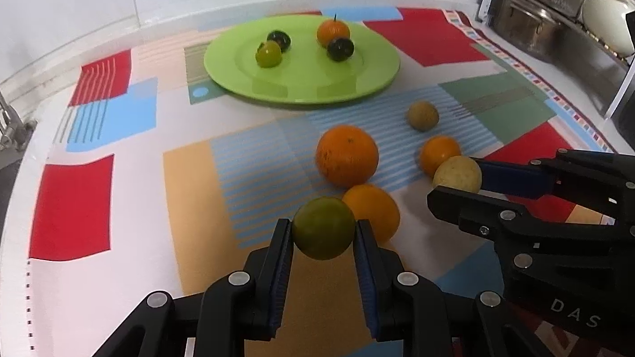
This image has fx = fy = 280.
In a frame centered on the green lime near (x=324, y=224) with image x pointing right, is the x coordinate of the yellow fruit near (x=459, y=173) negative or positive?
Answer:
Positive.
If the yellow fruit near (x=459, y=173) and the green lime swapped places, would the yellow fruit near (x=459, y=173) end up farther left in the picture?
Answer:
Yes.
